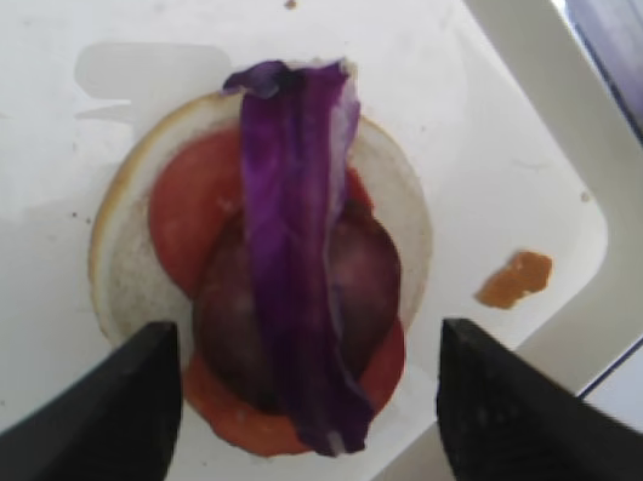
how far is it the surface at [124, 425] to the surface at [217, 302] 51 mm
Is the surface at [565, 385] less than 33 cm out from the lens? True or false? true
